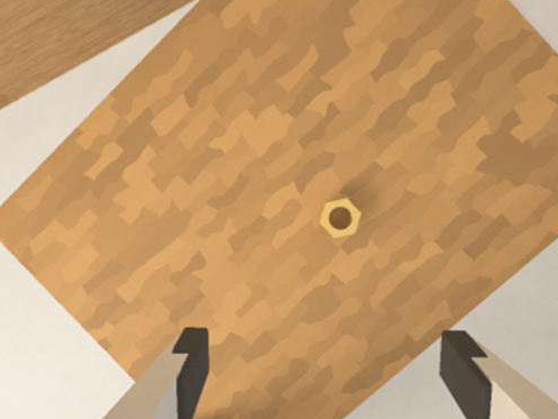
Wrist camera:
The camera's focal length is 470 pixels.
<question>For this image, determine the depth of the spot at (380, 318).</question>
<answer>Estimated at 0.441 m.</answer>
<question>For this image, determine the depth of the nut near (346, 228).</question>
<answer>Estimated at 0.417 m.</answer>
<question>For this image, determine the depth of the spot at (451, 30).</question>
<answer>Estimated at 0.410 m.</answer>
<question>For this image, determine the depth of the spot at (496, 290).</question>
<answer>Estimated at 0.432 m.</answer>
<question>For this image, determine the depth of the spot at (431, 298).</question>
<answer>Estimated at 0.435 m.</answer>
<question>For this image, determine the depth of the spot at (275, 295).</question>
<answer>Estimated at 0.445 m.</answer>
